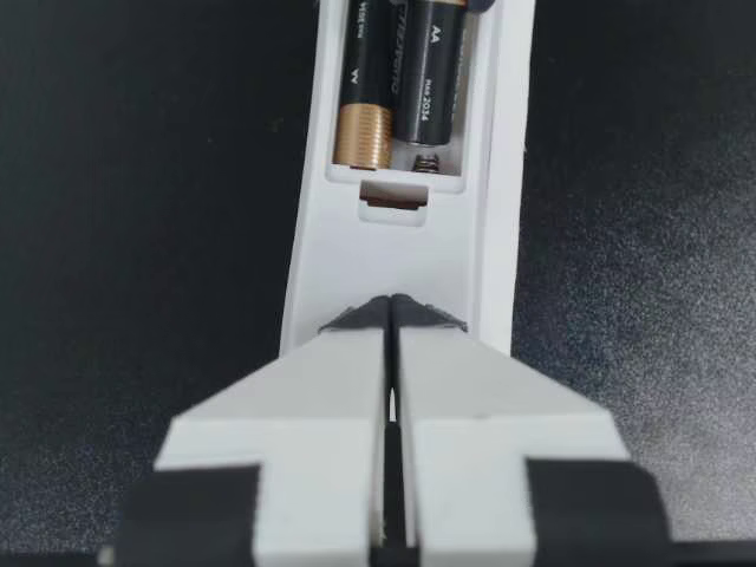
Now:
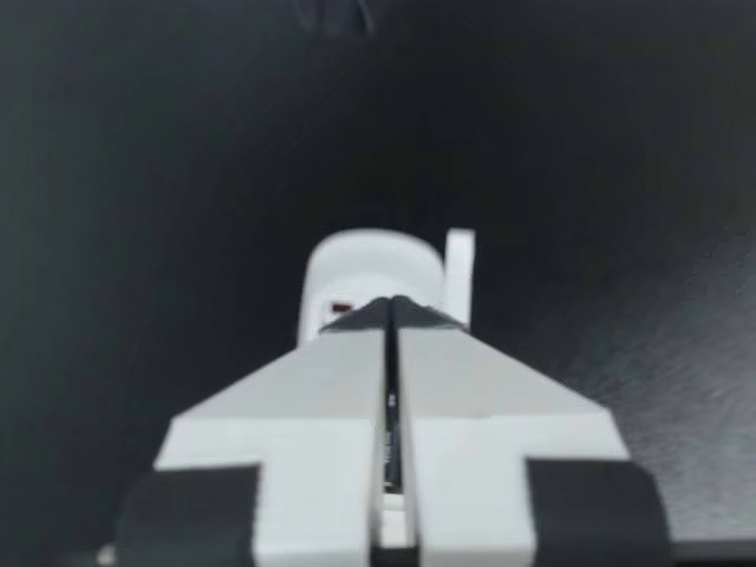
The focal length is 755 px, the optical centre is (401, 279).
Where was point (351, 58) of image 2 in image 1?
out of view
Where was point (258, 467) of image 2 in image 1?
on the gripper
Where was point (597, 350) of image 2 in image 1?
[698, 33]
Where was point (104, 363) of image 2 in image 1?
[74, 39]
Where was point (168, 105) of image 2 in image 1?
out of view
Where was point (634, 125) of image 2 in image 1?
out of view
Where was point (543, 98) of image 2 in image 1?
out of view
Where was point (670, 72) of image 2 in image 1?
out of view
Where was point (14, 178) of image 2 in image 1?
out of view
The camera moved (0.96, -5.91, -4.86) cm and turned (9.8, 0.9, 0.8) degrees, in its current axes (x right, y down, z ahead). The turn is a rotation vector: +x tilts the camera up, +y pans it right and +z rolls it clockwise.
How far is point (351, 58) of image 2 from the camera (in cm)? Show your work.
In image 1: out of view, so can't triangulate
Estimated depth ≈ 30.0 cm
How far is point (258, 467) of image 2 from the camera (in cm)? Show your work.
In image 1: it moves with the camera, so can't triangulate
Estimated depth ≈ 6.1 cm
